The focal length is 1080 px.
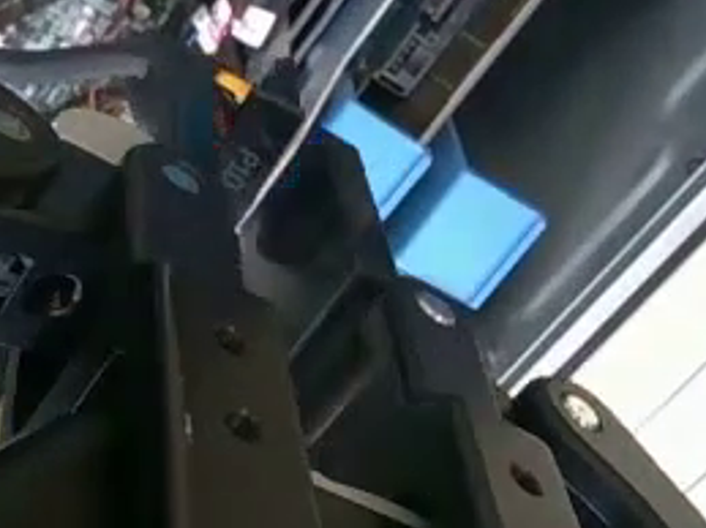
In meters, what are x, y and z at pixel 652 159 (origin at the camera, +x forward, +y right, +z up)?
(0.241, 0.064, 0.023)

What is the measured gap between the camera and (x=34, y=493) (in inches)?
3.06

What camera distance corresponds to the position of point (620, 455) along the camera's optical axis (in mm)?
119

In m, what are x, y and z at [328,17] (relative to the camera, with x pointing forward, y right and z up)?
(0.257, -0.006, 0.059)

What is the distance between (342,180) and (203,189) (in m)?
0.030

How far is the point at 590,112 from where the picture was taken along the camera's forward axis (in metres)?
0.273

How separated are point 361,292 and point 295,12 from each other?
0.175 meters

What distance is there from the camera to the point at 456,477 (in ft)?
0.322

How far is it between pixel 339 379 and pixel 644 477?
0.033 m

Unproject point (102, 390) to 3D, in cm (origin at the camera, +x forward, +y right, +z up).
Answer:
(9.6, -2.2, -1.1)

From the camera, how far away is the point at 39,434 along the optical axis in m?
0.084

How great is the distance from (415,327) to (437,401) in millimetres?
14

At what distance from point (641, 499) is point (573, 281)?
131 mm

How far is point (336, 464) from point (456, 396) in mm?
17

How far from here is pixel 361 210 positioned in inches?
5.57

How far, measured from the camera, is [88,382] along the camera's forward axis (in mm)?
101

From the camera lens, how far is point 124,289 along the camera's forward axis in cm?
10.1

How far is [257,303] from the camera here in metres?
0.102
